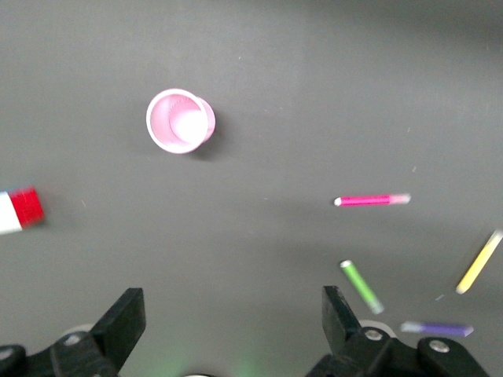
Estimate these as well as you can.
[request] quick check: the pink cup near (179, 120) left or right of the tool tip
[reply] I'm going with left.
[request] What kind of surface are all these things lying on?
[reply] They are on a plain, smooth grey surface with a few tiny specks on it.
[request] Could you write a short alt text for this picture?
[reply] A robot gripper hovers over a grey surface with a small cup, four colourful pen-like sticks and a red-and-white object at the left edge.
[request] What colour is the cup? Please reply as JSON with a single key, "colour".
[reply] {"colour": "pink"}
